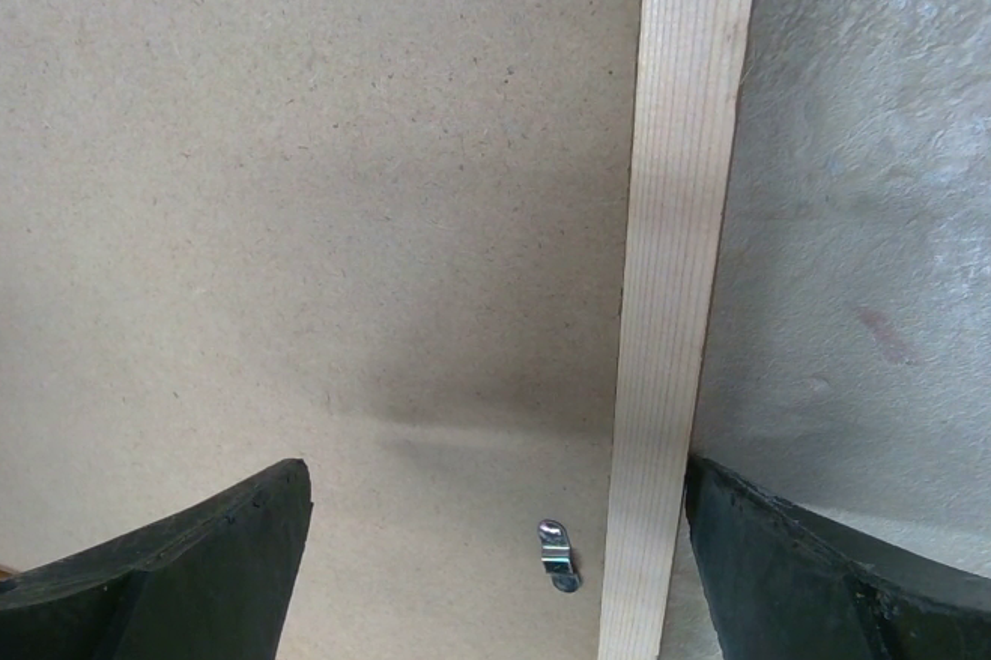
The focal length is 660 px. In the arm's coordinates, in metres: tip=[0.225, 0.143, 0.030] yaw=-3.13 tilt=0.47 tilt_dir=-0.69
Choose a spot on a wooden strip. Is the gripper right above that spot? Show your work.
Wooden strip: at (692, 20)
Where the gripper would land: (518, 439)
Gap right in the image ≈ 0.030 m
Gap up in the image ≈ 0.093 m
Image right, in the arm's axes = (cos(yaw), sin(yaw)) = (cos(-3.13), sin(-3.13)) = (-1.000, -0.012)
Image up, in the arm's axes = (-sin(yaw), cos(yaw)) = (0.012, -1.000)
Move = gap right * image right + gap up * image up = 0.030 * (-1.000, -0.012) + 0.093 * (0.012, -1.000) = (-0.029, -0.093) m
Goal = tip + move = (0.225, 0.143) + (-0.029, -0.093) = (0.196, 0.050) m
Length of the move = sqrt((-0.029)^2 + (-0.093)^2) = 0.097 m
Lined up (within 0.02 m)? 0.097 >= 0.02, so no
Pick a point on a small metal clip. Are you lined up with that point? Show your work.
Small metal clip: at (555, 546)
Where the gripper would land: (518, 439)
Gap right in the image ≈ 0.011 m
Gap up in the image ≈ -0.033 m
Image right, in the arm's axes = (cos(yaw), sin(yaw)) = (cos(-3.13), sin(-3.13)) = (-1.000, -0.012)
Image up, in the arm's axes = (-sin(yaw), cos(yaw)) = (0.012, -1.000)
Move = gap right * image right + gap up * image up = 0.011 * (-1.000, -0.012) + (-0.033) * (0.012, -1.000) = (-0.011, 0.033) m
Goal = tip + move = (0.225, 0.143) + (-0.011, 0.033) = (0.214, 0.176) m
Length of the move = sqrt((-0.011)^2 + 0.033^2) = 0.035 m
Lined up (within 0.02 m)? 0.035 >= 0.02, so no
